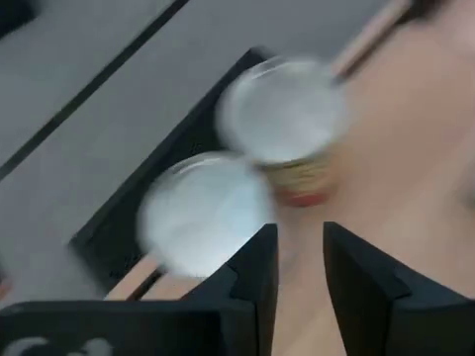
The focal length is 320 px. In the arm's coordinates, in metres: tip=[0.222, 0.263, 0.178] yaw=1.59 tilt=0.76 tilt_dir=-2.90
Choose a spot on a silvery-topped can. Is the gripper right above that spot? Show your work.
Silvery-topped can: at (283, 113)
Where the gripper would land: (324, 277)
Offset right in the image ≈ -0.011 m
Offset up in the image ≈ 0.077 m
Image right, in the arm's axes = (cos(yaw), sin(yaw)) = (cos(1.59), sin(1.59)) = (-0.019, 1.000)
Image up, in the arm's axes = (-sin(yaw), cos(yaw)) = (-1.000, -0.019)
Move = offset right × image right + offset up × image up = -0.011 × (-0.019, 1.000) + 0.077 × (-1.000, -0.019) = (-0.077, -0.012) m
Target = tip + move = (0.222, 0.263) + (-0.077, -0.012) = (0.145, 0.251) m
Distance to move = √((-0.077)² + (-0.012)²) = 0.078 m
Lined up (within 0.02 m)? 0.078 ≥ 0.02, so no
